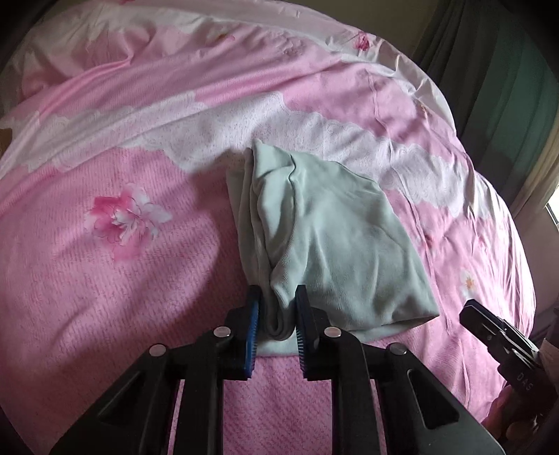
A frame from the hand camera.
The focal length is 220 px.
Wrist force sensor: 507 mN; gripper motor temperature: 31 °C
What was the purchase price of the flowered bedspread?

The photo cannot show its price.

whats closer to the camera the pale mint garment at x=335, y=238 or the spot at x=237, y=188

The pale mint garment at x=335, y=238.

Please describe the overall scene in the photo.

A pale green fabric item lies partly folded on a pink and white bedspread with a floral pattern. Black gripper jaws extend from the bottom of the view, and another dark device appears at the right. Dark green curtains are visible in the background.

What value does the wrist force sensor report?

The wrist force sensor reports 507 mN.

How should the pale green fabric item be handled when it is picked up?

Grip it gently and lift slowly.

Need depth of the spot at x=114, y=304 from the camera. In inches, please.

3.8 in.

